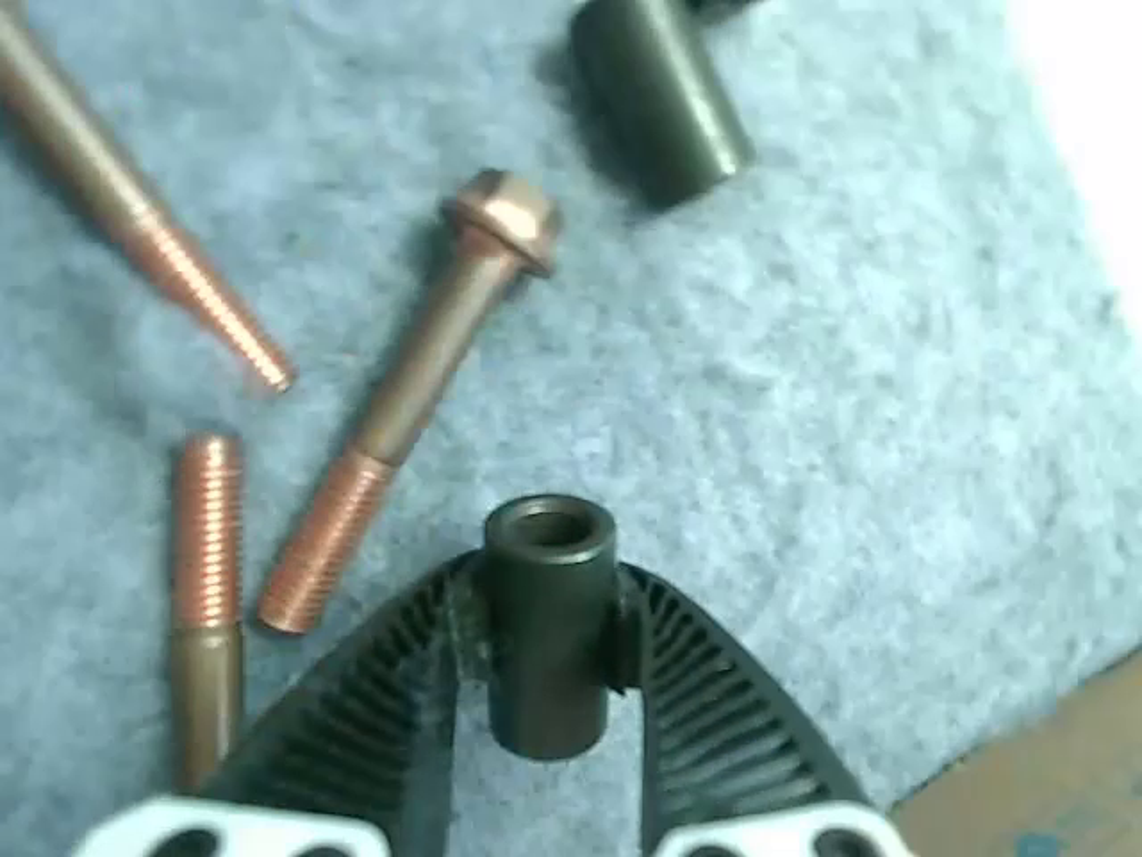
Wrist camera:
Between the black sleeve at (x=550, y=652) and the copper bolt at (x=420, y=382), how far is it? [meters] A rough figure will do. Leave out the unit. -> 0.04
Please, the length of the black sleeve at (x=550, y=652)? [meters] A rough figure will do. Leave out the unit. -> 0.04
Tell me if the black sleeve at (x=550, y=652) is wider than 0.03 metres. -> No
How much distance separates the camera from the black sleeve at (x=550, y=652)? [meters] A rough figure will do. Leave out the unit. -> 0.11
